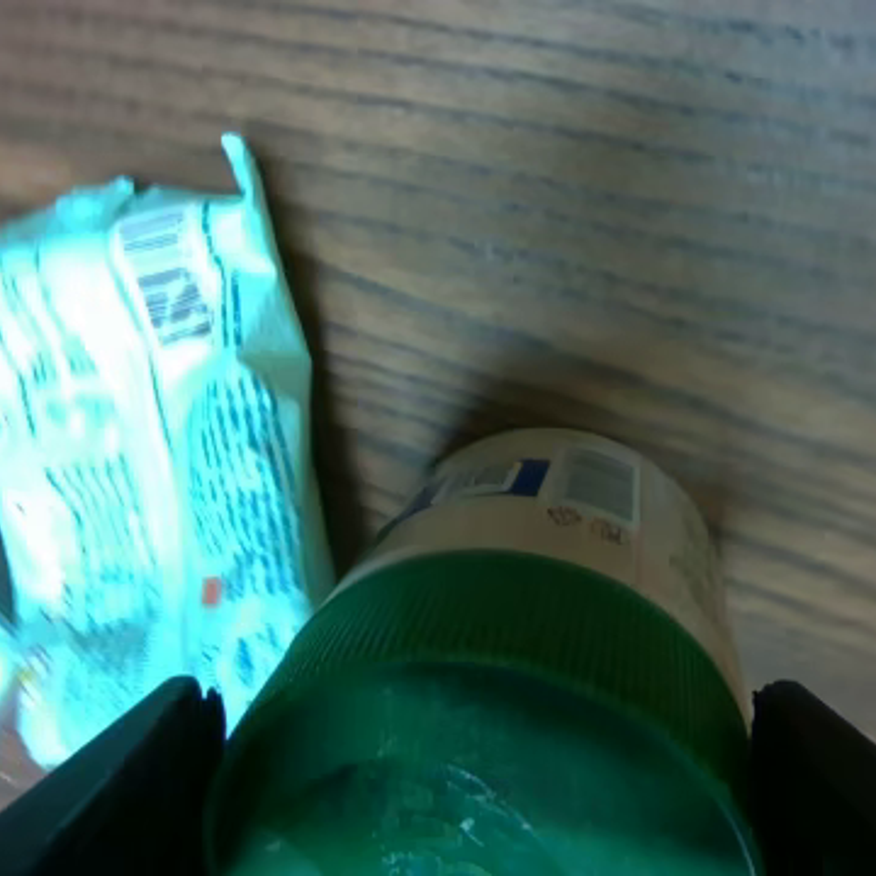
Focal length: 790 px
end effector lateral offset to the pale green packet near 105,332 (cm; count right as positive): -7
Wrist image vertical direction from the gripper's centerline for the pale green packet near 105,332: up
